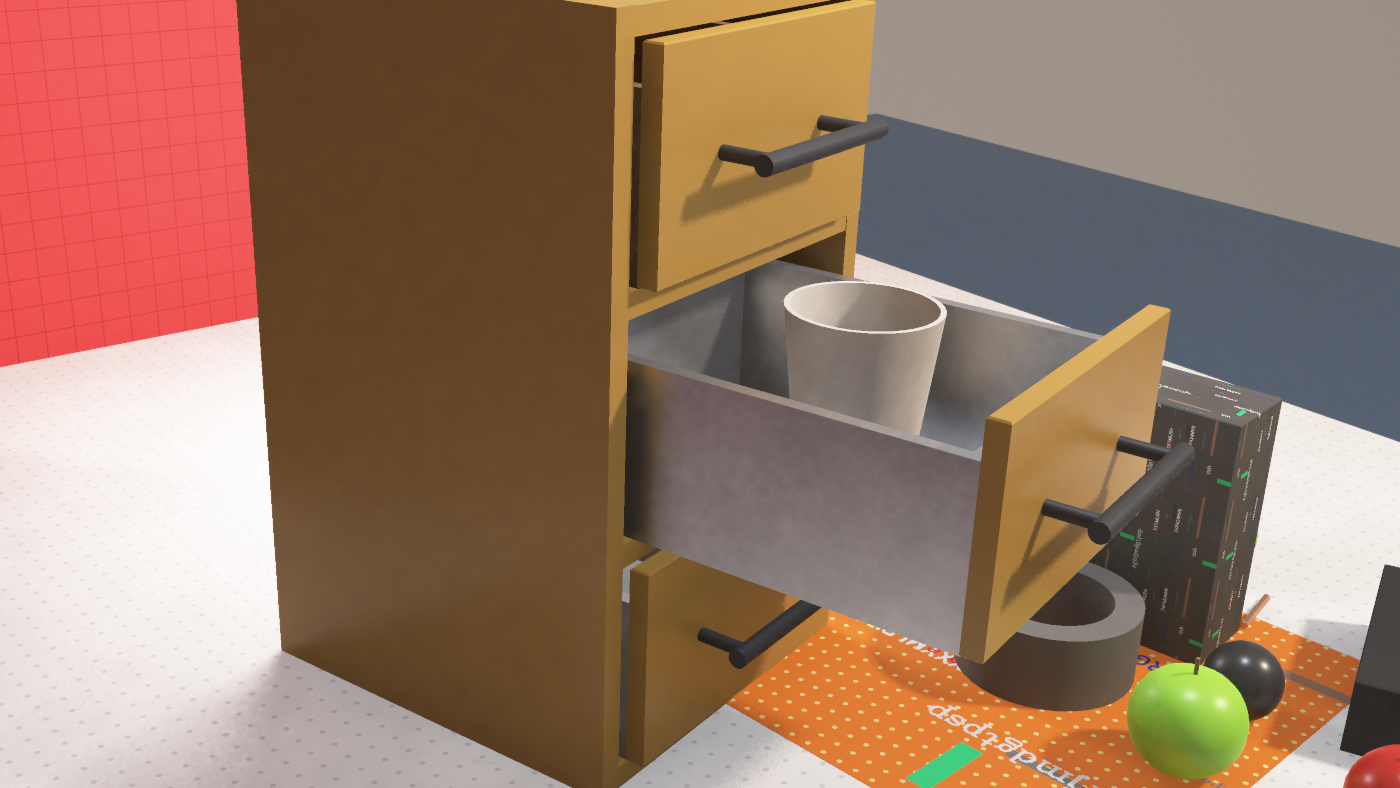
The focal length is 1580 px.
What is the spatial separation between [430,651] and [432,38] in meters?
0.344

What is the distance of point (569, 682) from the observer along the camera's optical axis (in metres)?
0.834

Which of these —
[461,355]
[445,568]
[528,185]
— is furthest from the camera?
[445,568]

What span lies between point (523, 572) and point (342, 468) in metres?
0.135

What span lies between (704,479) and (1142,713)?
29.5cm

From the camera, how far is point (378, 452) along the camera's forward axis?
2.851 feet

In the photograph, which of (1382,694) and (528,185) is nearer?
(528,185)

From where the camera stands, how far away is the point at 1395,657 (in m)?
0.927

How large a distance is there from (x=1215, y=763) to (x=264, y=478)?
71.3 cm

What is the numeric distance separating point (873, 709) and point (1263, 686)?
0.738ft

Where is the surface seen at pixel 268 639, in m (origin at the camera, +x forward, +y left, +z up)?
(0.987, 0.269, -0.153)

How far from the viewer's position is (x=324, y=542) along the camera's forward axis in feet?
3.018

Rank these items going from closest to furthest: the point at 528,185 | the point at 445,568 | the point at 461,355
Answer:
the point at 528,185 < the point at 461,355 < the point at 445,568

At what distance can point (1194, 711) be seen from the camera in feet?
2.811

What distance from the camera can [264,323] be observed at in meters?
0.893

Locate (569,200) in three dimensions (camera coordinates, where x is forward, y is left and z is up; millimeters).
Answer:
(739, 61, 90)

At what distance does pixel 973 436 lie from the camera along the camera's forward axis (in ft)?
2.922

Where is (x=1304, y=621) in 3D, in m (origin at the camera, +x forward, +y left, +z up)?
(1.058, -0.404, -0.152)

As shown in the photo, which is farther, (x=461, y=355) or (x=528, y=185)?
(x=461, y=355)

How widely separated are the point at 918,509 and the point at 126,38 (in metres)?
0.964

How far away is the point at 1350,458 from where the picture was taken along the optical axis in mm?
1317

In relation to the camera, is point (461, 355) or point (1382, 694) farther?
point (1382, 694)

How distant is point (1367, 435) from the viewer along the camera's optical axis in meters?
1.365
